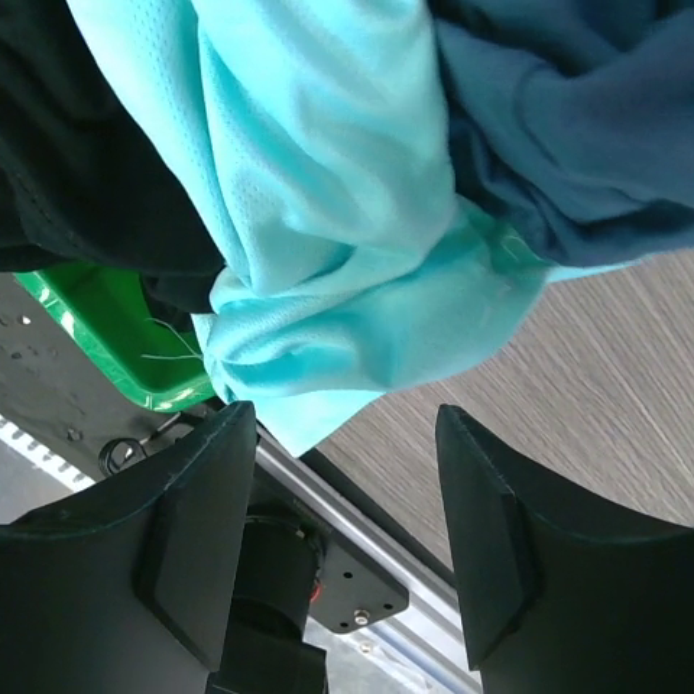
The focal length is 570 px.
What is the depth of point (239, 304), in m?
0.158
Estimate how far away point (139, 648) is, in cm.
7.2
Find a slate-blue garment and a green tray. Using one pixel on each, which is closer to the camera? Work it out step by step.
Slate-blue garment: at (626, 129), depth ~ 9.2 cm
Green tray: at (96, 302), depth ~ 22.1 cm
Compare the depths: 9.2 < 22.1
Closer to the camera: slate-blue garment
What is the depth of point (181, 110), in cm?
11.4
